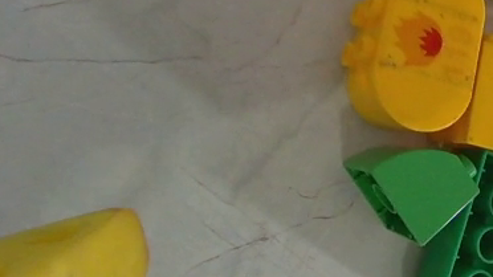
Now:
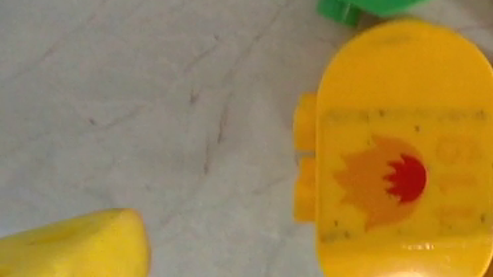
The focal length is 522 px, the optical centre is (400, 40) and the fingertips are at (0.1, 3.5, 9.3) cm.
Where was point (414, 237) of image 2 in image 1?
[429, 78]
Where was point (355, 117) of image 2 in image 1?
out of view
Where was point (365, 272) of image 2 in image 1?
[400, 91]
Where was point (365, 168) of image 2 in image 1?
[410, 29]
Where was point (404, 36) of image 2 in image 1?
out of view
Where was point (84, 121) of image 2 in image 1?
out of view
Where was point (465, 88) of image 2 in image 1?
[469, 2]
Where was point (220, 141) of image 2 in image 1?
[292, 24]
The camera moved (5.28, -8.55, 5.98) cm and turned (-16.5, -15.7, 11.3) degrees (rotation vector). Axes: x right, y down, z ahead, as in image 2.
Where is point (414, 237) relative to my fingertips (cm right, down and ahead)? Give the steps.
Same point in image 1: (429, 78)
Lens distortion: small
Without the rotation = (429, 78) rotated by (16.5, 15.7, -11.3) degrees = (573, -98)
Disparity in y = -98 − 237 = -335 px
Pixels from centre = -98 − 40 = -138 px
Depth = (focal length × move down − pixels from centre × move ahead) ÷ disparity = (522 × (-8.55) − (-138) × 5.98) ÷ (-335) = (-4463.1 − (-825.24)) ÷ (-335) = -3637.86 ÷ (-335) = 10.9 cm
Right of the camera = (x − centre x) × depth ÷ focal length = (414 − 400) × 10.9 ÷ 522 = 0.3 cm
Down from the camera = (y − centre y) × depth ÷ focal length = (237 − 40) × 10.9 ÷ 522 = 4.1 cm
Offset = (right, down, depth) − fingertips = (0.3, 4.1, 10.9) − (0.1, 3.5, 9.3) = (0.2, 0.6, 1.6) cm
Between the fingers? maybe
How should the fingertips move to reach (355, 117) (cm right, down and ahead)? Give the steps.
Same point in image 1: out of view, so can't triangulate
Estimated depth ≈ 10.5 cm
Right of the camera = (x − centre x) × depth ÷ focal length = (355 − 400) × 10.5 ÷ 522 = -0.9 cm
Down from the camera = (y − centre y) × depth ÷ focal length = (117 − 40) × 10.5 ÷ 522 = 1.5 cm
Offset = (right, down, depth) − fingertips = (-0.9, 1.5, 10.5) − (0.1, 3.5, 9.3) = (-1.0, -2.0, 1.2) cm
Between the fingers? no
